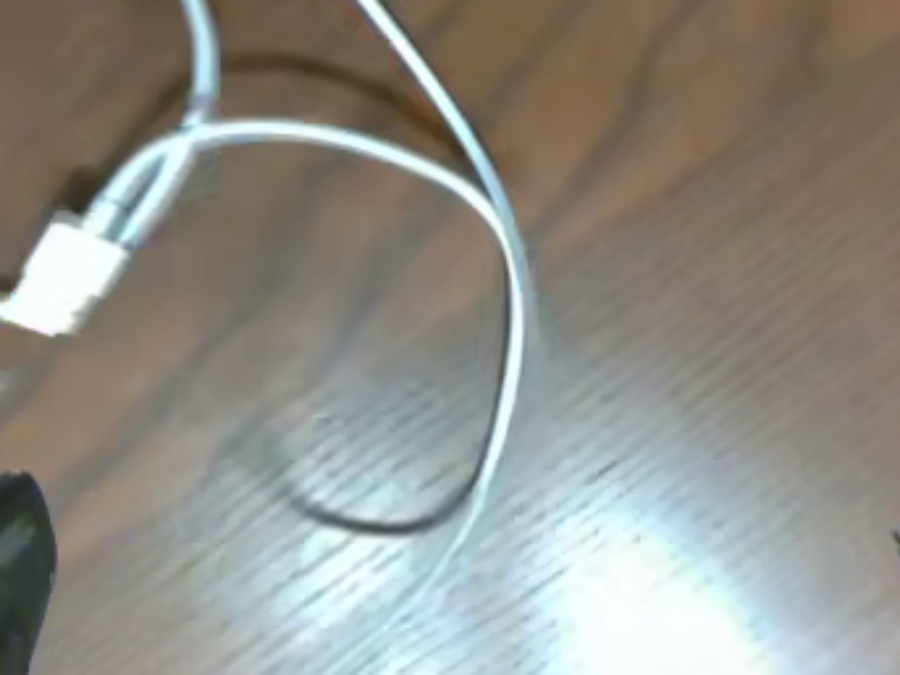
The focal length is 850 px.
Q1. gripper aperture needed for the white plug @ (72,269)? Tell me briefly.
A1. Somewhere near 15mm.

